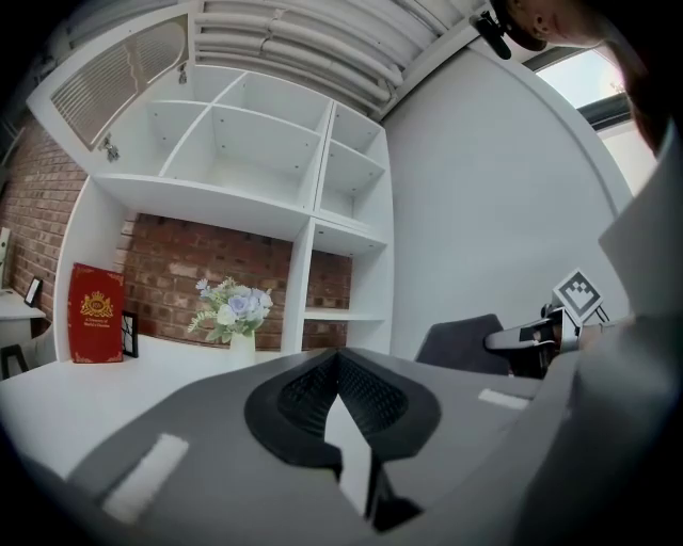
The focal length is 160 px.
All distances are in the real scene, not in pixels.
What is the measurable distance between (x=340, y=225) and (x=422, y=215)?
23.74 inches

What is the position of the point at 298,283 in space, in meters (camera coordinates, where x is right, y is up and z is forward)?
(-0.106, -0.032, 0.411)

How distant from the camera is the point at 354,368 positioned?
85 millimetres

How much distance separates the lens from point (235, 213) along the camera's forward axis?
40.8 cm

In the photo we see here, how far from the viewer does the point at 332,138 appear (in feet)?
2.379

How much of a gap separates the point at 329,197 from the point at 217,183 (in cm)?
48.8

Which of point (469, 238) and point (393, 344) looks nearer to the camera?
point (469, 238)

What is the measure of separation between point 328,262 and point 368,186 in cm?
41.0

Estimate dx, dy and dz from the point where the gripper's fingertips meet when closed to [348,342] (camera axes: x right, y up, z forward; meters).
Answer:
(0.031, -0.247, 0.524)

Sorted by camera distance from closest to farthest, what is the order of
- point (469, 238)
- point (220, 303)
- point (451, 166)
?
point (220, 303)
point (469, 238)
point (451, 166)

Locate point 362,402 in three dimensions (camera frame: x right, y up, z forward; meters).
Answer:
(0.014, -0.077, 0.078)

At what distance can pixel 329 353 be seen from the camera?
9.8cm

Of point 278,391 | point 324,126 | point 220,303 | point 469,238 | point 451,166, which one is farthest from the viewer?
point 451,166

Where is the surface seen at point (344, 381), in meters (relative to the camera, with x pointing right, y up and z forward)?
(0.003, -0.074, 0.095)

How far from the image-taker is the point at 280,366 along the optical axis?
7.6 centimetres

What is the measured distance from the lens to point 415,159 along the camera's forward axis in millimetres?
871

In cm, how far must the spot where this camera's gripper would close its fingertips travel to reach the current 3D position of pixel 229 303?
31.1

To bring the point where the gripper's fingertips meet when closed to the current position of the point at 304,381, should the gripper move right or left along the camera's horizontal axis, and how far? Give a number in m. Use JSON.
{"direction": "left", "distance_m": 0.025}

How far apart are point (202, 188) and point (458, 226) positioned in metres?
0.918

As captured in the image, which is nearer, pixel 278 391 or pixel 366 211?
pixel 278 391

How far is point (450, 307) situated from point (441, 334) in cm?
49.0

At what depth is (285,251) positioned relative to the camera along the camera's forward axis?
67.0 centimetres

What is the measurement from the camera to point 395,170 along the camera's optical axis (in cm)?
104.2

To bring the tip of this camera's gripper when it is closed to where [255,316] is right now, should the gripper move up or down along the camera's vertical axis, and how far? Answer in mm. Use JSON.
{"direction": "down", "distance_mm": 62}

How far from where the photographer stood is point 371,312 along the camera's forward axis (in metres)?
0.543

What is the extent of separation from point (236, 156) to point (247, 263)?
0.461 metres

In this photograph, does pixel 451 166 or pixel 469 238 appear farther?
pixel 451 166
